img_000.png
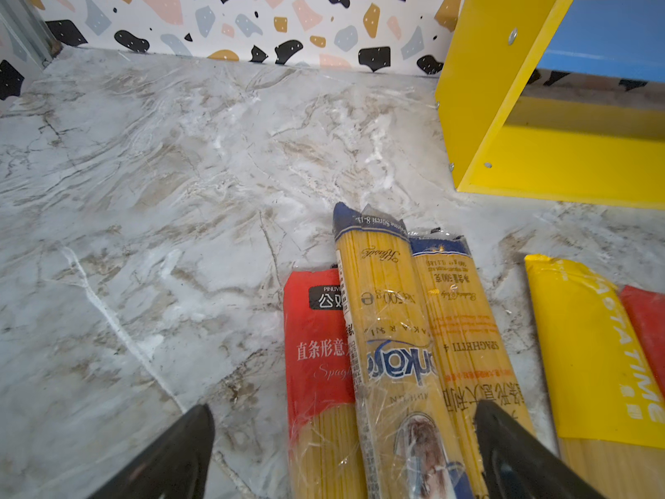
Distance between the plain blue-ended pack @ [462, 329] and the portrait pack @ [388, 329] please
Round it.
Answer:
7 centimetres
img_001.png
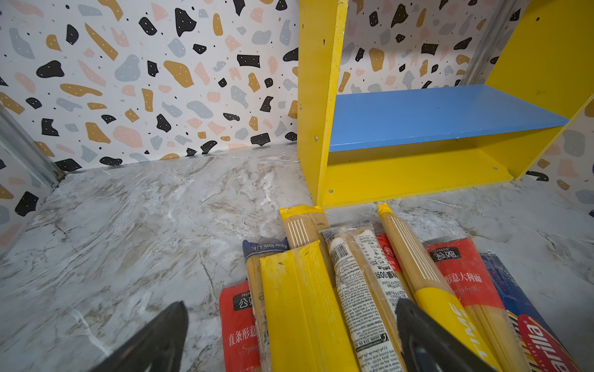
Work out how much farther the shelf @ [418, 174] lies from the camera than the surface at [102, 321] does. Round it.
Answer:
21 centimetres
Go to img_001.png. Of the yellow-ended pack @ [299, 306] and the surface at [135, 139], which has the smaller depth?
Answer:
the yellow-ended pack @ [299, 306]
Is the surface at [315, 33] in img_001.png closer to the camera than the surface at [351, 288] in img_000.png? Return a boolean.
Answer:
false
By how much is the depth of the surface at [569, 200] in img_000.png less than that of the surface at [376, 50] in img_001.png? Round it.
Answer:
21 centimetres
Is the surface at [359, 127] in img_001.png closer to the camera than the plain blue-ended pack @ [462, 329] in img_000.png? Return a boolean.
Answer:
false
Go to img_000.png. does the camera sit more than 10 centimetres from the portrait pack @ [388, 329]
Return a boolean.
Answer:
true
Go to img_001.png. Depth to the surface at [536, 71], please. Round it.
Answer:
44 centimetres
